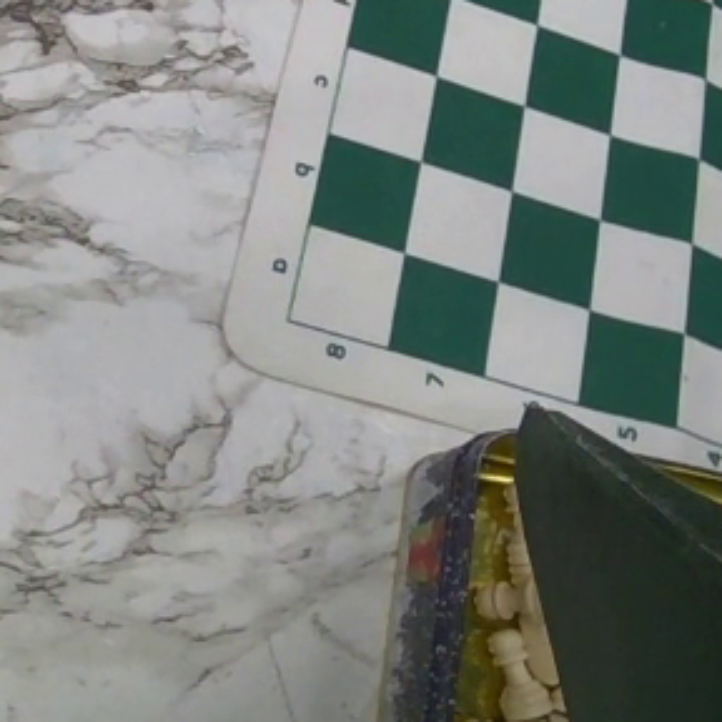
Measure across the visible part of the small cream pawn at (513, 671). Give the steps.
Real size ≈ 2.7 cm
Edges: (501, 633), (530, 721)
Size in pixels = √((530 − 501)² + (721 − 633)²) = 93 px
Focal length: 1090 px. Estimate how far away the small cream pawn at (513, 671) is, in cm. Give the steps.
Depth = focal length × real size / size in pixels = 1090 × 2.7 / 93 = 31.6 cm
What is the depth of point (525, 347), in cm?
39.2
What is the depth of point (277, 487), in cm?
35.9
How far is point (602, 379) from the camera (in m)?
0.395
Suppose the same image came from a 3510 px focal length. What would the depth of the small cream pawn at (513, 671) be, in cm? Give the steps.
Depth = focal length × real size / size in pixels = 3510 × 2.7 / 93 = 101.9 cm
